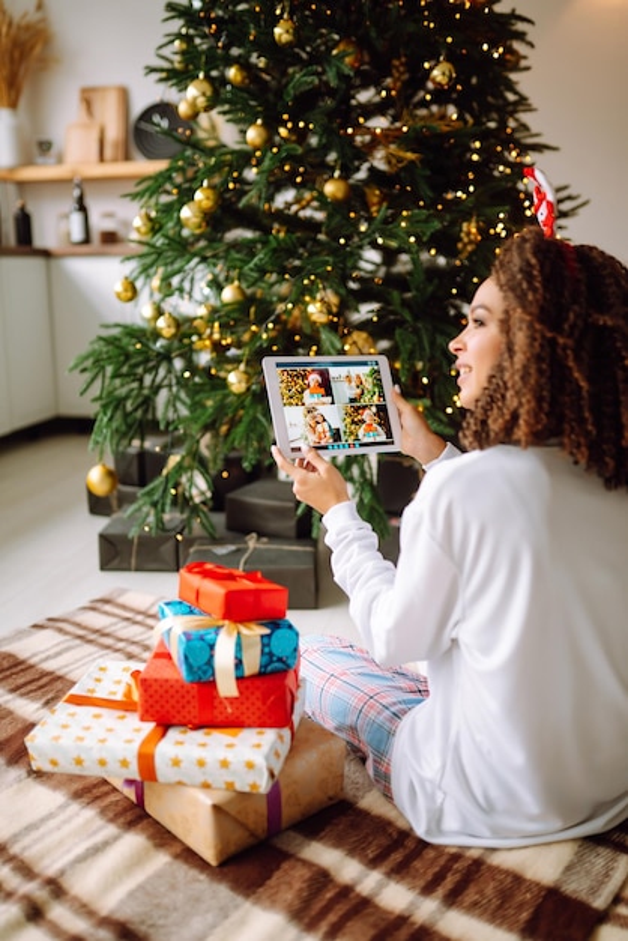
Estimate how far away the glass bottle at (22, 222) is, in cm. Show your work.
Endpoints: (21, 202), (24, 247)
True size ≈ 21.5 cm
Size in the image = √((24 − 21)² + (247 − 202)²) = 45 px
Focal length ≈ 840 px
Distance from the camera = focal length × true size / size in the image = 840 × 21.5 / 45 = 401.3 cm
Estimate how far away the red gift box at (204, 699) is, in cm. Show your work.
Endpoints: (138, 681), (293, 709)
True size ≈ 21.0 cm
Size in the image = √((293 − 138)² + (709 − 681)²) = 158 px
Distance from the camera = focal length × true size / size in the image = 840 × 21.0 / 158 = 111.6 cm
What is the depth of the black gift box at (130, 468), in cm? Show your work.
Endpoints: (131, 445), (131, 486)
True size ≈ 13.4 cm
Size in the image = 486 − 445 = 41 px
Distance from the camera = focal length × true size / size in the image = 840 × 13.4 / 41 = 274.5 cm
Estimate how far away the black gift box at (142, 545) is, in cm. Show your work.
Endpoints: (98, 542), (179, 542)
True size ≈ 22.5 cm
Size in the image = 179 − 98 = 81 px
Distance from the camera = focal length × true size / size in the image = 840 × 22.5 / 81 = 233.3 cm
